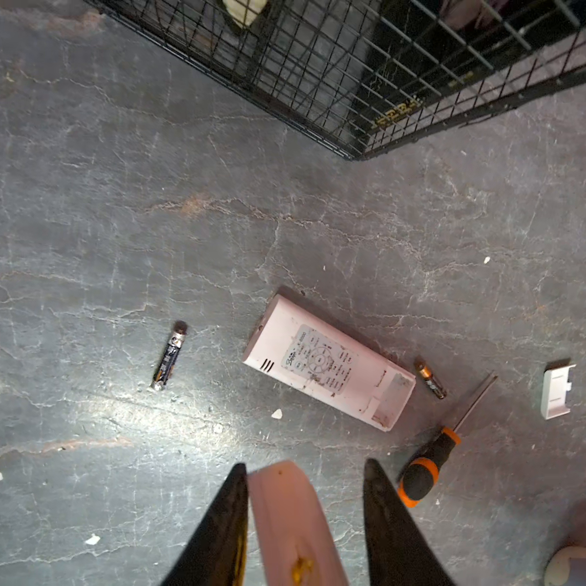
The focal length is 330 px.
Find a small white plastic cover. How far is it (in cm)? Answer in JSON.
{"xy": [558, 375], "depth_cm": 38.0}
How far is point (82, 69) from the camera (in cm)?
19.8
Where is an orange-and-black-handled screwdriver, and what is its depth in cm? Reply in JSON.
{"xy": [422, 472], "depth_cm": 31.4}
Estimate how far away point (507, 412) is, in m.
0.368
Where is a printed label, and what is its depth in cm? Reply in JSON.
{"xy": [317, 359], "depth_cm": 26.1}
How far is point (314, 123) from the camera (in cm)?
24.4
